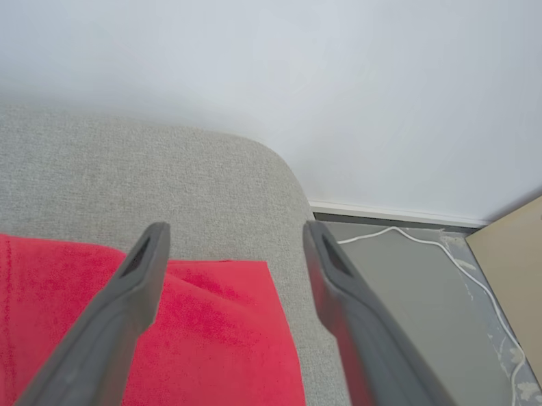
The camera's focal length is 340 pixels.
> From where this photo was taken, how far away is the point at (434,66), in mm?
468 millimetres
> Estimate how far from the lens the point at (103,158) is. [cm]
28.0 centimetres
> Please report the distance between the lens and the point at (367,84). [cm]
47.2 centimetres
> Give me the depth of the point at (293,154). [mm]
569 millimetres
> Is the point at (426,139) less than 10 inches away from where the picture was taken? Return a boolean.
false
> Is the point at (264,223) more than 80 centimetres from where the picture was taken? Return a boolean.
false
